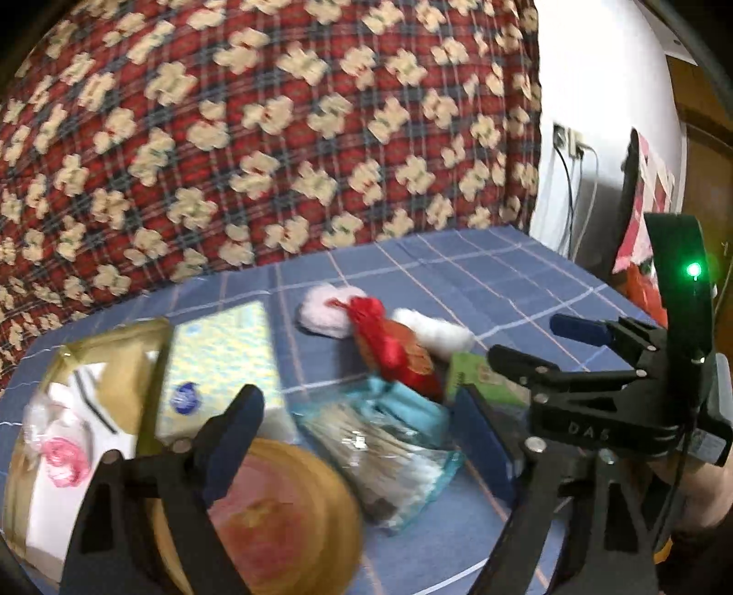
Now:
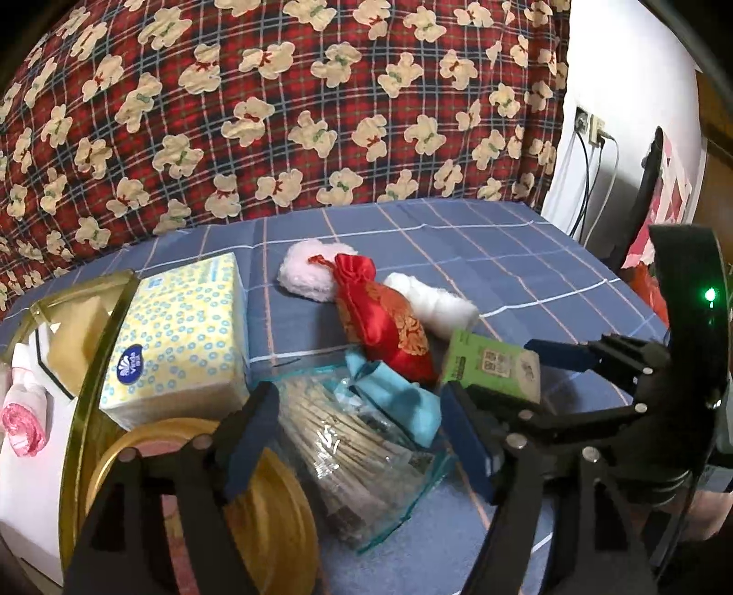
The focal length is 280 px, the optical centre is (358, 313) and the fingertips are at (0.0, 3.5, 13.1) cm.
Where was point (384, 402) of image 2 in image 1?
[402, 414]
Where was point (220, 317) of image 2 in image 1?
[263, 356]
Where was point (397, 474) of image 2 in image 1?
[419, 469]
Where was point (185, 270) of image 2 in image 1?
[221, 318]
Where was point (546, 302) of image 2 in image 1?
[536, 318]
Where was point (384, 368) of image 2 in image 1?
[401, 386]
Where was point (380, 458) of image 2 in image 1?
[403, 457]
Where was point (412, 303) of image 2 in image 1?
[417, 333]
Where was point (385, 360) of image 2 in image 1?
[401, 380]
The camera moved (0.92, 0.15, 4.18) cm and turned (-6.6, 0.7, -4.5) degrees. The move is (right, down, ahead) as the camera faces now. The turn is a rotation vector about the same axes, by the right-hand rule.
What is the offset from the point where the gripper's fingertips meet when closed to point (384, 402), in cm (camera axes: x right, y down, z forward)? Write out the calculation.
In image 1: (402, 414)
Lens distortion: too large to triangulate
Depth ≈ 14.3 cm
Right of the camera ≈ 1.4 cm
Down from the camera ≈ 4.8 cm
From the fingertips = (right, down, depth) - fingertips = (1.4, 4.8, 14.3) - (0.0, 3.5, 13.1) = (1.4, 1.3, 1.2) cm
Between the fingers? maybe
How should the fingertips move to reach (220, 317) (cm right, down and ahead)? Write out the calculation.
In image 1: (263, 356)
Lens distortion: too large to triangulate
Depth ≈ 15.1 cm
Right of the camera ≈ -8.1 cm
Down from the camera ≈ 0.3 cm
From the fingertips = (right, down, depth) - fingertips = (-8.1, 0.3, 15.1) - (0.0, 3.5, 13.1) = (-8.1, -3.2, 2.0) cm
Between the fingers? no
